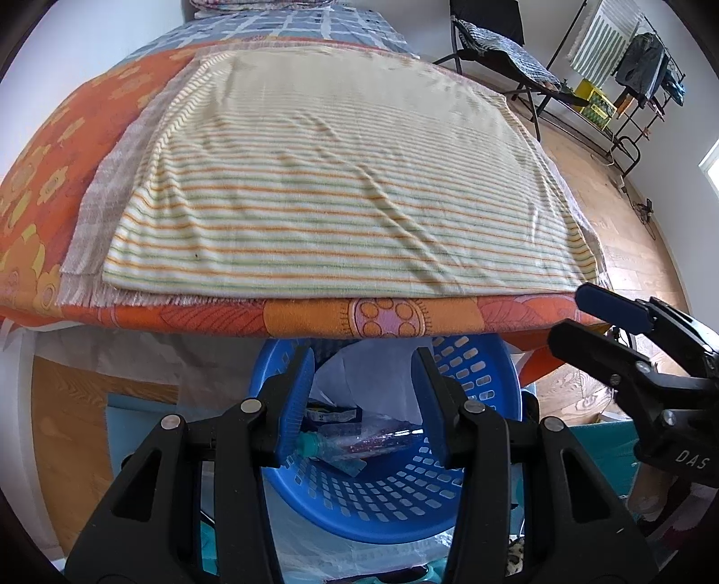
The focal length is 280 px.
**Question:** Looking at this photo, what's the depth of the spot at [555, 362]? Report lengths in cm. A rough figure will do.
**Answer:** 40 centimeters.

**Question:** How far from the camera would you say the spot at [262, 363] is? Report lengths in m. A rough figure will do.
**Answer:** 0.20 meters.

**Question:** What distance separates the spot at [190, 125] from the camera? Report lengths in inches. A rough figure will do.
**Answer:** 8 inches.

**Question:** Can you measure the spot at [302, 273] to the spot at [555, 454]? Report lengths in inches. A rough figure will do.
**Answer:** 7 inches.

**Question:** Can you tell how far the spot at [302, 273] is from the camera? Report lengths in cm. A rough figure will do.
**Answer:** 18 centimeters.

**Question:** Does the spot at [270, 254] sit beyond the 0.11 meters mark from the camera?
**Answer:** Yes.

